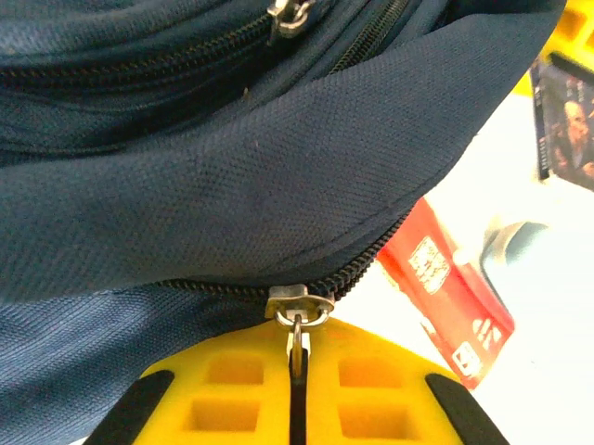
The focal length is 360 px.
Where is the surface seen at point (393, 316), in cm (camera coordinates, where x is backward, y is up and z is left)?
(-27.3, -7.2, -7.4)

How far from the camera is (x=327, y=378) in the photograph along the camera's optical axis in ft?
0.208

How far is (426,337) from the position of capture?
28.1cm

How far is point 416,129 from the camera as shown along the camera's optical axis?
8.1cm

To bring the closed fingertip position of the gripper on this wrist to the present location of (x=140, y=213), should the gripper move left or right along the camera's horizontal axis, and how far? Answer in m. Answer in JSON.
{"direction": "left", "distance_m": 0.027}

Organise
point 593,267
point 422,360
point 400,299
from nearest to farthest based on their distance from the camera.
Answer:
point 422,360 → point 400,299 → point 593,267

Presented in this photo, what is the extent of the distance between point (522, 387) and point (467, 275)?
0.114 metres

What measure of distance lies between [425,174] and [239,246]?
4.8 centimetres

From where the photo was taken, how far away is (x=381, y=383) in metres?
0.067

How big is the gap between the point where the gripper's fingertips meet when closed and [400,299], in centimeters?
20.1

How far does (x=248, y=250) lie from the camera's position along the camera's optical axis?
6.9 cm

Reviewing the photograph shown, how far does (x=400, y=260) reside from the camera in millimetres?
279

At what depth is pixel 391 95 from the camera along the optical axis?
0.079 metres

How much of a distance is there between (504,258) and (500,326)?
0.062m

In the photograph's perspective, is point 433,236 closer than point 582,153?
Yes

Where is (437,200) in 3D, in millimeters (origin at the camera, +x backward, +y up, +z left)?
(-322, 18, -126)

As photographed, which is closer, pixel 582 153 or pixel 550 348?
pixel 550 348

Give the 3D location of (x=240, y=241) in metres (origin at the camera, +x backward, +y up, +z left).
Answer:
(-0.068, -0.004, 0.010)

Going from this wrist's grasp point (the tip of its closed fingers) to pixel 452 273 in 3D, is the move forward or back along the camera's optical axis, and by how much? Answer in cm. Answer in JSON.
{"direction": "forward", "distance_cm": 20.5}

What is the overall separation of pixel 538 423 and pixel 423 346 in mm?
145

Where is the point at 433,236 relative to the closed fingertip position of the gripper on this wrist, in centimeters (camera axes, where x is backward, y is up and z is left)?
(-20.5, 1.6, -11.3)

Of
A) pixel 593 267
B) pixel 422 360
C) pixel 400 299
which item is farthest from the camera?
pixel 593 267

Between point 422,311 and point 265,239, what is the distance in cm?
24.3

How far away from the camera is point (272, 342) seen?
7.6 centimetres

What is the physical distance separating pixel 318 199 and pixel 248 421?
0.042 m

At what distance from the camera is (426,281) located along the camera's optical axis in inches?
11.22

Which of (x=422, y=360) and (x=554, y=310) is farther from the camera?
(x=554, y=310)
